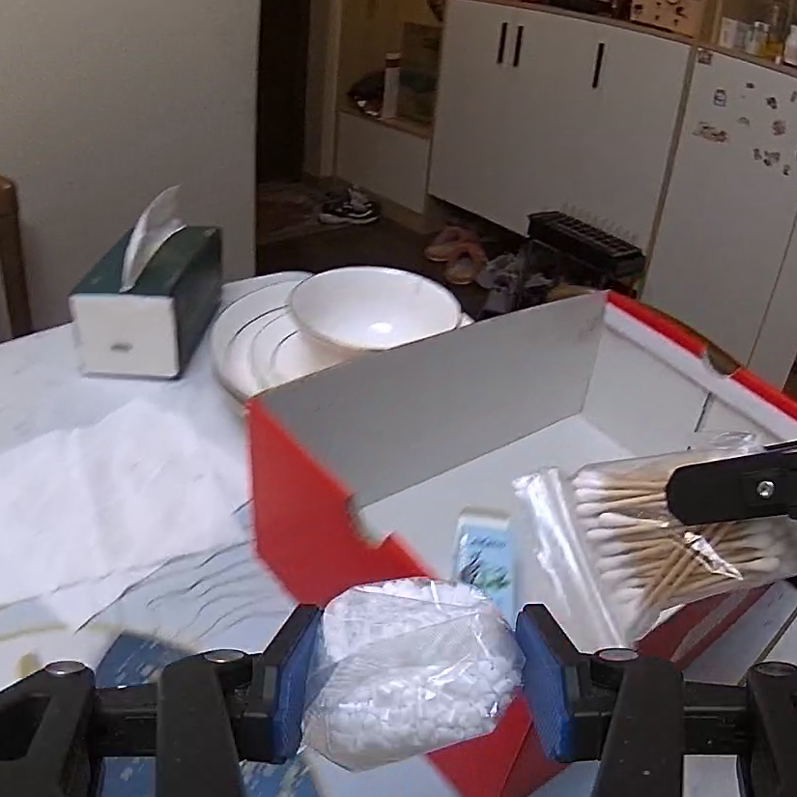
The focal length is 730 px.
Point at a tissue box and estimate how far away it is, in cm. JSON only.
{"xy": [146, 329], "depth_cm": 51.5}
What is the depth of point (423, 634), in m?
0.14
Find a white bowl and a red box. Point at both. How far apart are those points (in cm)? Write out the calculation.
White bowl: pixel (350, 308), depth ≈ 50.8 cm
Red box: pixel (371, 456), depth ≈ 42.9 cm
Difference in the image plane ≈ 10.6 cm
Depth difference = 50.8 − 42.9 = 7.9 cm
Straight-line distance = √(difference in the image plane² + depth difference²) = √(10.6² + 7.9²) = 13.2 cm
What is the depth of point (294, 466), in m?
0.33
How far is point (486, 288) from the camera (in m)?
2.46
